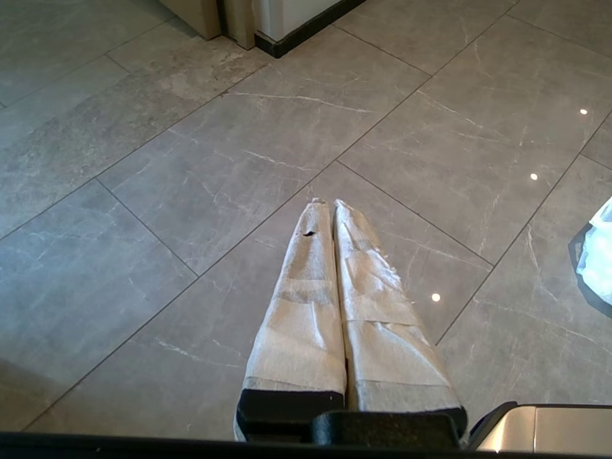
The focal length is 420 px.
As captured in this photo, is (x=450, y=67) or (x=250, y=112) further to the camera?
(x=450, y=67)

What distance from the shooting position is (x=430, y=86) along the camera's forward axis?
1.129 meters

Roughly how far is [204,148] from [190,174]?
85 millimetres

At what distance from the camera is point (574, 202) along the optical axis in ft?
3.034

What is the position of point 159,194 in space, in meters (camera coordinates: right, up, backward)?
(-0.329, 0.077, -0.910)

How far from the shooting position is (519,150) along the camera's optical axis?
1.006m

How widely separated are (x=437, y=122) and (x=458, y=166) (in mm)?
146

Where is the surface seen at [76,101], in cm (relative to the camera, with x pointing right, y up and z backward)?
(-61.4, 34.0, -107.7)

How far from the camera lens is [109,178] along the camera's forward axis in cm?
93.2

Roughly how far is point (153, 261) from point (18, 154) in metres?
0.483

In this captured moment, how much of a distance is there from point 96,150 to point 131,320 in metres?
0.466

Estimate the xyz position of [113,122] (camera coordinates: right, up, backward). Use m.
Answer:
(-0.491, 0.273, -1.034)

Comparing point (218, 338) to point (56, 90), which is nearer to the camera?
point (218, 338)

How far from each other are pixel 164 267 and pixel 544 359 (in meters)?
0.719

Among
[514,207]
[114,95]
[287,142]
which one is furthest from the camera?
[114,95]

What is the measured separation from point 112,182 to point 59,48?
59.4 cm

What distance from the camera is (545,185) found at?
3.118ft

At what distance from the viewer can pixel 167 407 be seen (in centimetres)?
66.9

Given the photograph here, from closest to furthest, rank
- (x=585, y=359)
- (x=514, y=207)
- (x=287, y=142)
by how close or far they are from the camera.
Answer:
1. (x=585, y=359)
2. (x=514, y=207)
3. (x=287, y=142)

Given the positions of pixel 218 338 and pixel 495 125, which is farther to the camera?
pixel 495 125

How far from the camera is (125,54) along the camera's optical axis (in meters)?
1.193

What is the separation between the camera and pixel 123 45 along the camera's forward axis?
3.990ft

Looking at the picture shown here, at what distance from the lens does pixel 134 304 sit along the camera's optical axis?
0.765 metres
